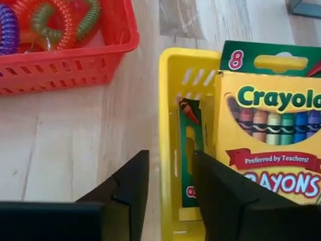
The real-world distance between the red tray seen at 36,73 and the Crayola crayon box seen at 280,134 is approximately 140 millimeters.
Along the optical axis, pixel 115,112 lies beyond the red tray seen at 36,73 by 38 millimeters.
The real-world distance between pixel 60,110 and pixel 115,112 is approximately 39 millimeters.
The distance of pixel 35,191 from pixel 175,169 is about 90 millimeters.
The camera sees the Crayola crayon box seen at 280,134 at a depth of 119 millimeters.
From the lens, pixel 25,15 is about 138 millimeters away.
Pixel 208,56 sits 119 millimeters from the camera.
